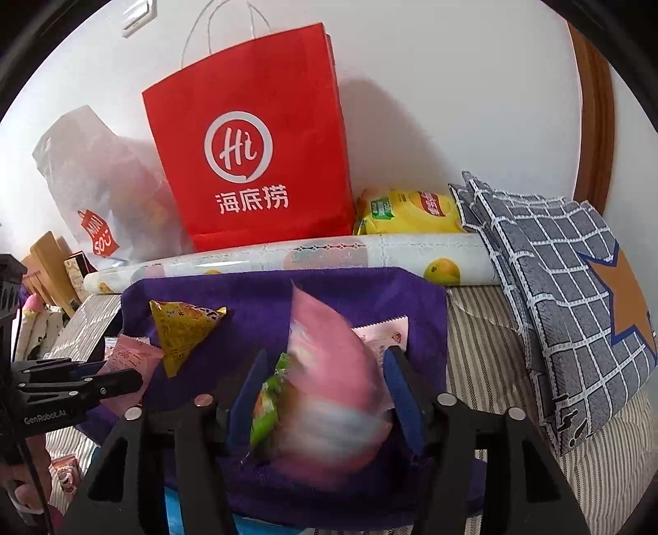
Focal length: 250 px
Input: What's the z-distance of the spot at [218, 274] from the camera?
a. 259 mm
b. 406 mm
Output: a
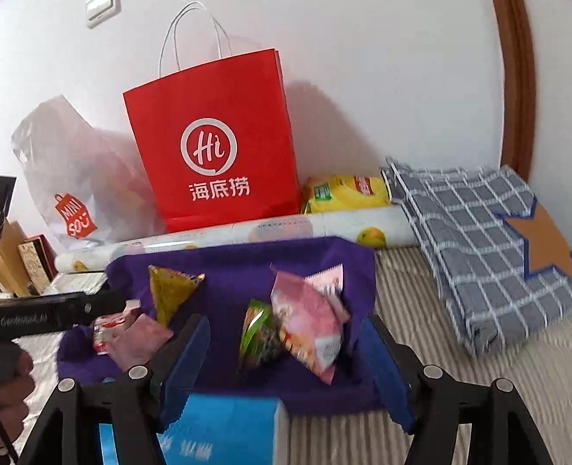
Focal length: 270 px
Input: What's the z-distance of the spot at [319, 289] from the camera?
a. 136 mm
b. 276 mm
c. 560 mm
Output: b
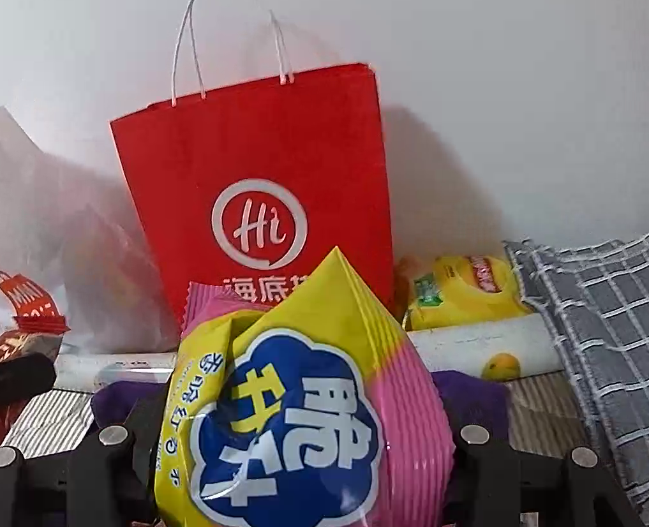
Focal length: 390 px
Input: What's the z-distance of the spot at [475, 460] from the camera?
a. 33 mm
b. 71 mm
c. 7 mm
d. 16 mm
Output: b
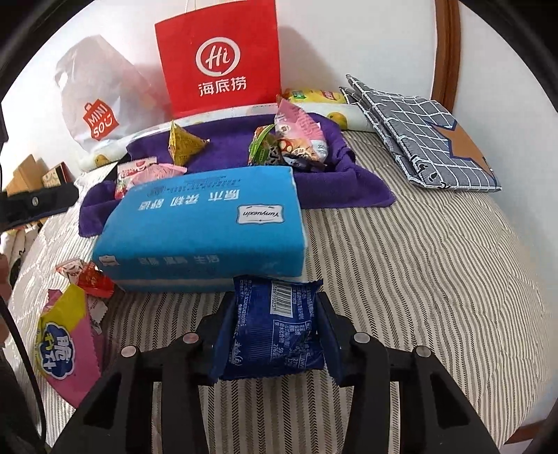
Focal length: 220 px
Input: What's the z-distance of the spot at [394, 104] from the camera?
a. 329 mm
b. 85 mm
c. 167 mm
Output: a
